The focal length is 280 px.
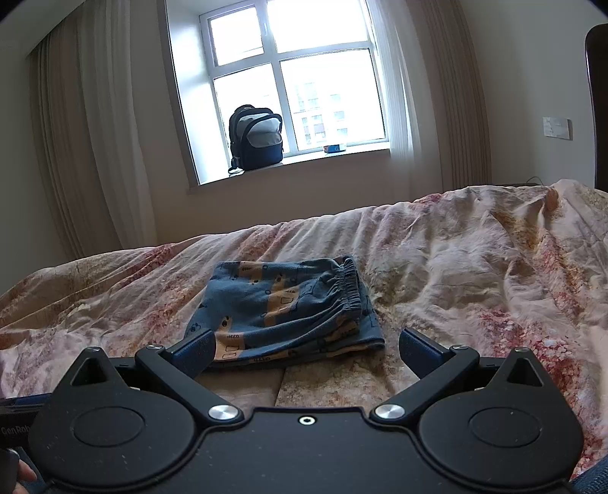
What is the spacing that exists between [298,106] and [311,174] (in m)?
0.828

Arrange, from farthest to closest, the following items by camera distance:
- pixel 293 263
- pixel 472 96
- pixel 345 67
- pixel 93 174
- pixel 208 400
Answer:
1. pixel 345 67
2. pixel 93 174
3. pixel 472 96
4. pixel 293 263
5. pixel 208 400

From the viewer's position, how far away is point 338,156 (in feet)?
5.367

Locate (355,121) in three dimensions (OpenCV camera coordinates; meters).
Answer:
(0.390, -1.146, 2.074)

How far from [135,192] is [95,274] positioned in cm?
128.2

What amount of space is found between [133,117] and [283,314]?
1.858 meters

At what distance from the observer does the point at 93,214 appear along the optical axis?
65.44 inches

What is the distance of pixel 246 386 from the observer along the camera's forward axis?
0.972 ft

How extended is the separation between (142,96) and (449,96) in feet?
6.202

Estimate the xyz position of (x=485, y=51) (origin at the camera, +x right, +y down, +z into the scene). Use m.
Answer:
(0.959, -1.135, 0.978)

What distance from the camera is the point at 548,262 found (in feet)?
1.054

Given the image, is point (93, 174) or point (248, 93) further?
point (248, 93)

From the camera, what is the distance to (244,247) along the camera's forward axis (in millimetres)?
549

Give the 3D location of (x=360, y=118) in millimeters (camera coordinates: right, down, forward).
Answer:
(433, -1166, 2064)

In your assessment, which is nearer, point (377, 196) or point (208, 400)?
point (208, 400)

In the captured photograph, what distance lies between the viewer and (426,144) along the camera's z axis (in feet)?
4.632

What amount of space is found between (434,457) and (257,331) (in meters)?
0.315

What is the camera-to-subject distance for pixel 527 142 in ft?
3.194

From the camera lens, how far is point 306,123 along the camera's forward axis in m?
2.110

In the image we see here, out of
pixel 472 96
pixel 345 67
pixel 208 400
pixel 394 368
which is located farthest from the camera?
pixel 345 67

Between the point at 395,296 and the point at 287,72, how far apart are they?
227.4 cm

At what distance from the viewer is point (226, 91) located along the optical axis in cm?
203.8

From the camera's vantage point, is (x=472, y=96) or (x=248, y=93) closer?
(x=472, y=96)
